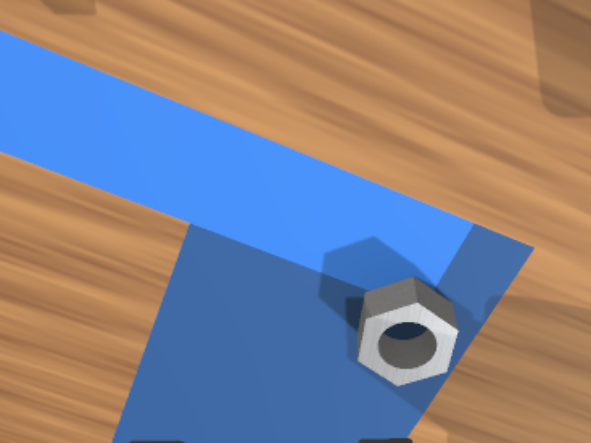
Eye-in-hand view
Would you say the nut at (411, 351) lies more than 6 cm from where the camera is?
yes
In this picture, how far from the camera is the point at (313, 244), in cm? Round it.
It's about 14 cm away.
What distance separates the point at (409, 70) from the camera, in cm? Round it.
Looks like 12 cm.
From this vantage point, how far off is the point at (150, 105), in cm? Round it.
That's 13 cm.
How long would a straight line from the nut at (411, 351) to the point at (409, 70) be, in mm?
Around 61 mm.
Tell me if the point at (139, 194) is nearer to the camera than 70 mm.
no
